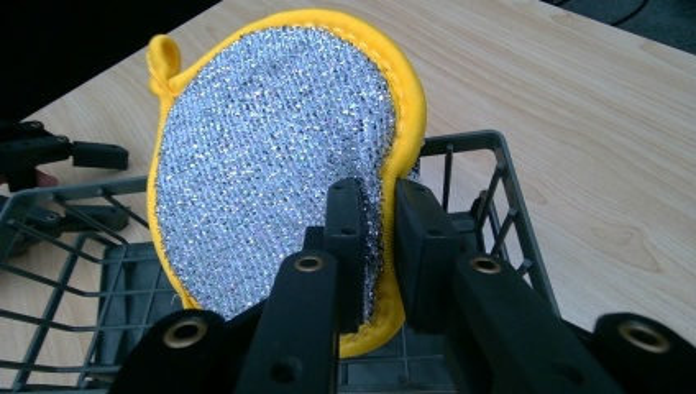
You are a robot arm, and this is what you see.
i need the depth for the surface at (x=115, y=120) The camera is 35.4 cm from the surface at (x=115, y=120).
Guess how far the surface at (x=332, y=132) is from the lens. Somewhere near 10.2 cm.
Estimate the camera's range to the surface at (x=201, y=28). The depth is 41.0 cm.
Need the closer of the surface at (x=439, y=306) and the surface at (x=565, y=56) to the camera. The closer one is the surface at (x=439, y=306).
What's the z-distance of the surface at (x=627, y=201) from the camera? It's about 22.0 cm away.
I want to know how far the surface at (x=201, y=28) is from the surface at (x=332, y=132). They're about 39.1 cm apart.
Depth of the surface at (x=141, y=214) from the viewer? That's 28.4 cm.
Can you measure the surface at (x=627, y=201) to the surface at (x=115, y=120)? Best guess: 43.4 cm.
